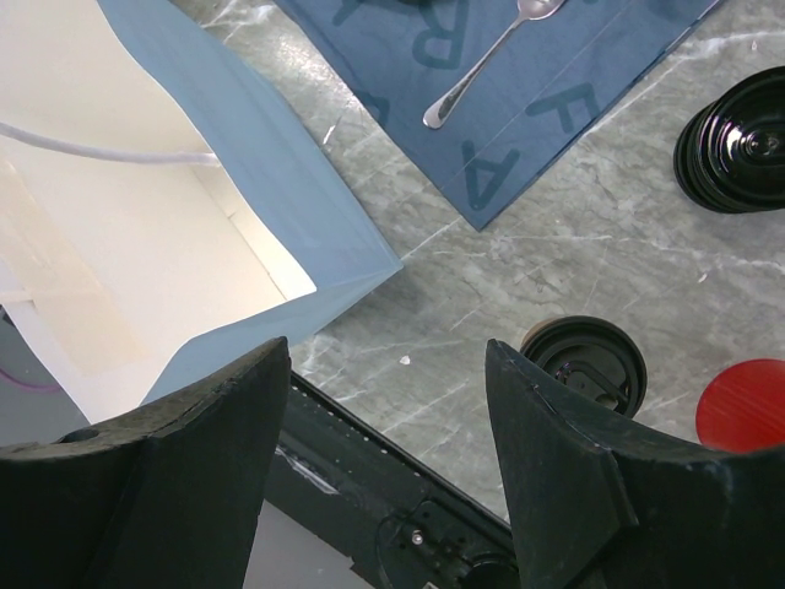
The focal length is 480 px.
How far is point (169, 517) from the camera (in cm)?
7.6
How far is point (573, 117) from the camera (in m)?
0.40
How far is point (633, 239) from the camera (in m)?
0.41
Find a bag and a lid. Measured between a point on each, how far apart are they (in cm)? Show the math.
Bag: pixel (151, 223), depth: about 31.2 cm
Lid: pixel (584, 352), depth: about 32.2 cm
Offset across the image: about 29.8 cm
Depth offset = 32.2 - 31.2 = 1.0 cm
Straight-line distance = sqrt(offset across the image^2 + depth offset^2) = sqrt(29.8^2 + 1.0^2) = 29.8 cm
